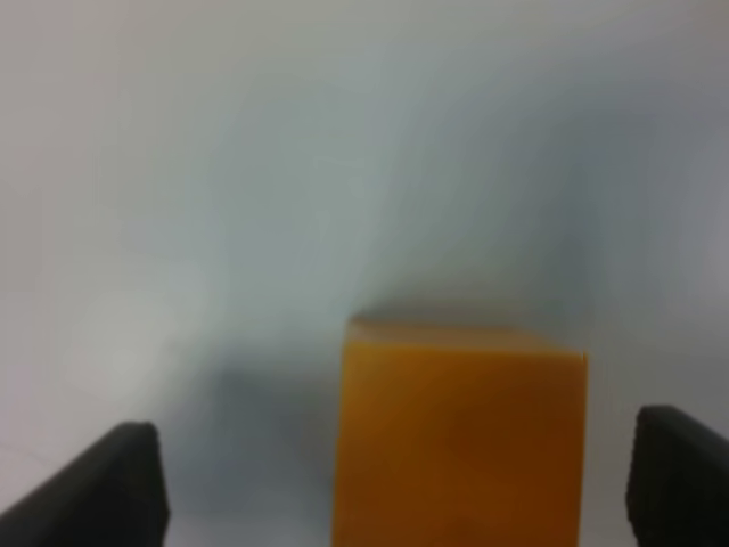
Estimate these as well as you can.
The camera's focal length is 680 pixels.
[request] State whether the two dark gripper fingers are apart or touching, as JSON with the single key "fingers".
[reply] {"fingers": "apart"}
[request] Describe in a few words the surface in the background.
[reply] a smooth, pale grey surface
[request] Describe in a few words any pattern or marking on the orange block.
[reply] plain, no visible markings
[request] Distance of point 717,169 relative to the orange cube at pixel 461,438? Use a full sentence.
[reply] Between the orange cube at pixel 461,438 and point 717,169, the distance is 8.8 centimetres.
[request] How far is the orange cube at pixel 461,438 from me, looking through this camera? Use a full sentence.
[reply] The camera is separated from the orange cube at pixel 461,438 by 10.6 centimetres.
[request] distance camera point 473,325
Use a full sentence.
[reply] Point 473,325 has a depth from the camera of 14.7 centimetres.
